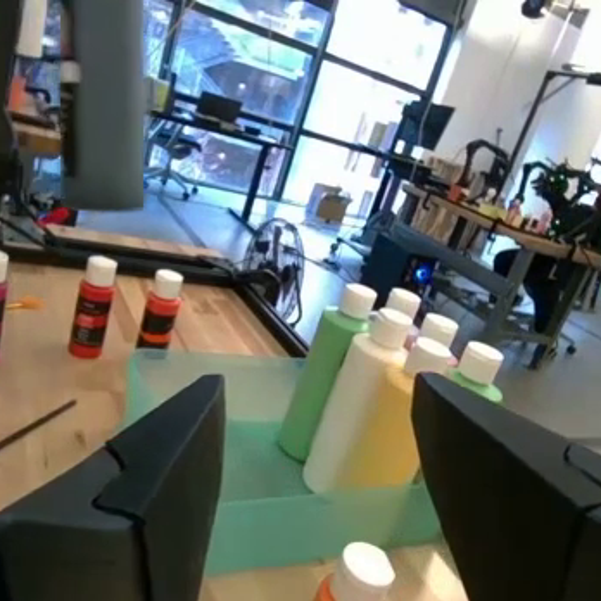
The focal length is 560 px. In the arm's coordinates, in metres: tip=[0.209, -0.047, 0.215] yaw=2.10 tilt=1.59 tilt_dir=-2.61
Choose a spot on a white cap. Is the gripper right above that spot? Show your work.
White cap: at (363, 577)
Where the gripper would land: below the picture
Gap right in the picture ≈ 0.067 m
Gap up in the picture ≈ 0.105 m
Picture right, in the arm's axes = (cos(yaw), sin(yaw)) = (cos(2.10), sin(2.10)) = (-0.505, 0.863)
Picture up, in the arm's axes = (-sin(yaw), cos(yaw)) = (-0.863, -0.505)
Move = gap right · picture right + gap up · picture up = 0.067 · (-0.505, 0.863) + 0.105 · (-0.863, -0.505) = (-0.124, 0.005) m
Goal = tip + move = (0.209, -0.047) + (-0.124, 0.005) = (0.085, -0.042) m
Length of the move = √((-0.124)² + 0.005²) = 0.124 m
Lined up (within 0.02 m)? 0.124 ≥ 0.02, so no
